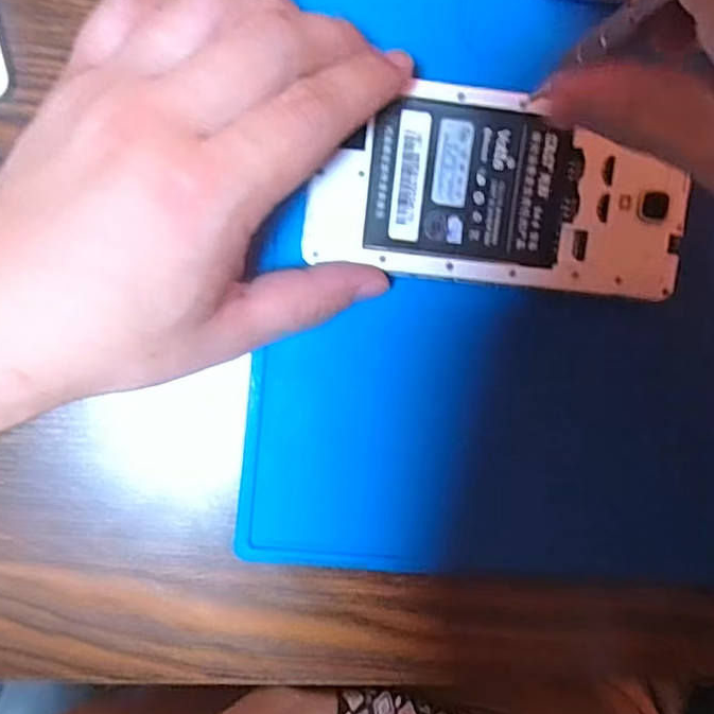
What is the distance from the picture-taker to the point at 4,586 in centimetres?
25.7

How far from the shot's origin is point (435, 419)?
26.0cm

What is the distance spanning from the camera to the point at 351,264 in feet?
0.769

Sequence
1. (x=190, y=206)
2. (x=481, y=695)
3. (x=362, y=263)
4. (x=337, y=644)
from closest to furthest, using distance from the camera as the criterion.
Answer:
(x=190, y=206), (x=362, y=263), (x=337, y=644), (x=481, y=695)

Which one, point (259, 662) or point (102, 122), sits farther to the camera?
point (259, 662)

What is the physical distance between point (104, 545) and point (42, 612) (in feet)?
0.115

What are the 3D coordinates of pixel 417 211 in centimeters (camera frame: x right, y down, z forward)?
(2.3, -5.4, 23.8)

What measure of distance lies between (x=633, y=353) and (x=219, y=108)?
0.189 meters

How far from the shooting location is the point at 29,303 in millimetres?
189

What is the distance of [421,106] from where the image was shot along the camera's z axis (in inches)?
9.19

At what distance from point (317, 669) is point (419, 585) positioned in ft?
0.176

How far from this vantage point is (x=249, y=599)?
0.856 ft

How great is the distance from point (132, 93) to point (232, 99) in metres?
0.028

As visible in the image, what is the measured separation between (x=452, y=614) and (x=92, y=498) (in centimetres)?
15.3

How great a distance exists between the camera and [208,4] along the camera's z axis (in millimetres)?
189

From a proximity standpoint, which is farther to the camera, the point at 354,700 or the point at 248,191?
the point at 354,700

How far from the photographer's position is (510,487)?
272 millimetres

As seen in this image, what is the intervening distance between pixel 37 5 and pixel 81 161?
3.61 inches

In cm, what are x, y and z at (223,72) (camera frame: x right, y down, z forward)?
(-3.8, -8.1, 18.5)

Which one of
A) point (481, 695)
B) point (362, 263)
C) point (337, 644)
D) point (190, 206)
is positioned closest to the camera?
point (190, 206)

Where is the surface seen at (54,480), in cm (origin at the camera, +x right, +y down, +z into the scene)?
(-11.6, 4.7, 25.2)

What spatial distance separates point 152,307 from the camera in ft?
0.611

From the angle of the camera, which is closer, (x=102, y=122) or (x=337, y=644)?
(x=102, y=122)
